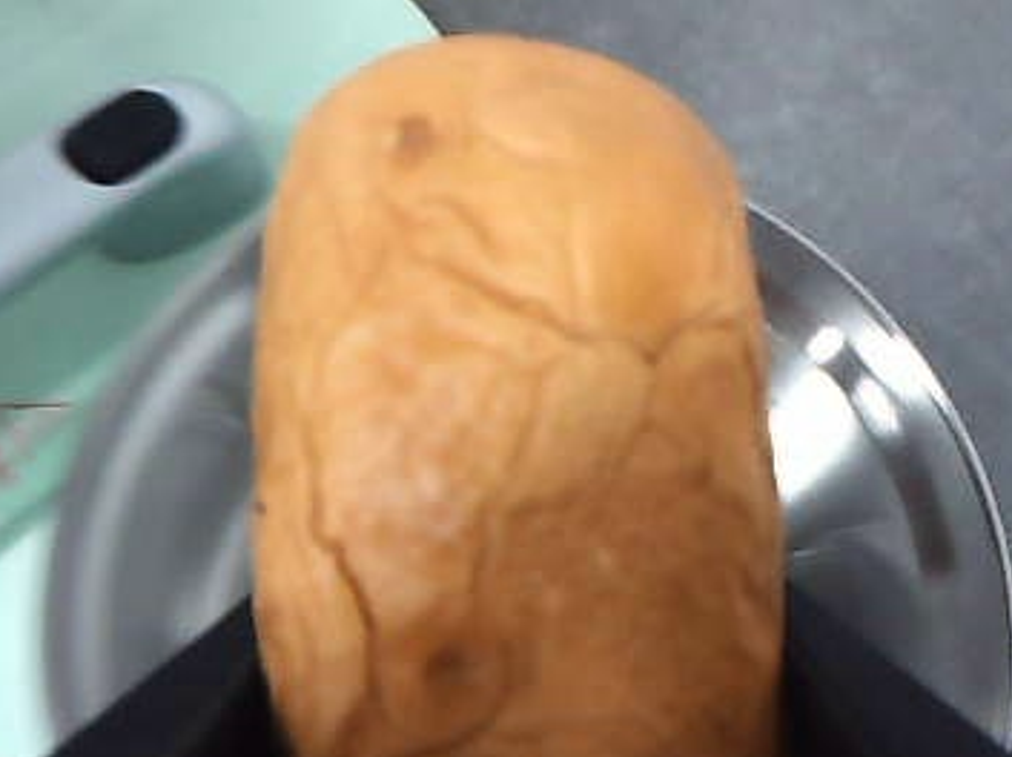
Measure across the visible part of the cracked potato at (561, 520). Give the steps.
True span ≈ 4.5 cm
Endpoints: (253, 520), (781, 520)
Span in pixels = 781 - 253 = 528 px
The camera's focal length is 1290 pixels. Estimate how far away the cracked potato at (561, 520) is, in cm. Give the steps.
Depth = focal length · true span / span in pixels = 1290 · 4.5 / 528 = 11.0 cm
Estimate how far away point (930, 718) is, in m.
0.092
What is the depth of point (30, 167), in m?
0.232
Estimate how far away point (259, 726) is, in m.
0.101
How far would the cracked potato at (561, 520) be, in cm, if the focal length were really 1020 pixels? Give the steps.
Depth = focal length · true span / span in pixels = 1020 · 4.5 / 528 = 8.7 cm
